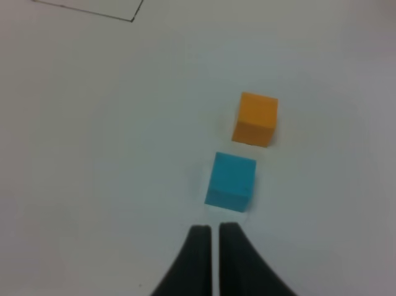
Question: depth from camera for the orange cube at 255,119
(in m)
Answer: 0.384 m

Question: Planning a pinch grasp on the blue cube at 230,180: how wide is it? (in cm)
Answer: 4.0 cm

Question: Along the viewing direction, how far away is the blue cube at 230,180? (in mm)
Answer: 347 mm

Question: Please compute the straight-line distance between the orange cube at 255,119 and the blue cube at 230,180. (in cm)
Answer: 7.6 cm

